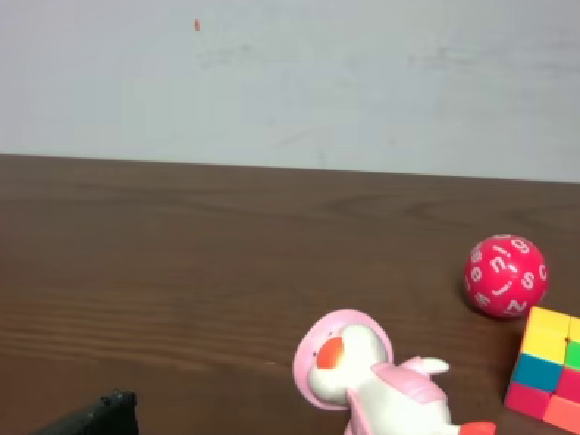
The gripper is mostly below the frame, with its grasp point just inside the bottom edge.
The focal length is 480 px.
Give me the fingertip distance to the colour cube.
Distance is 8.7 inches.
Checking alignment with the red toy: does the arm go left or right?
Right, no doubt.
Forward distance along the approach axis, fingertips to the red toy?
9.2 inches forward.
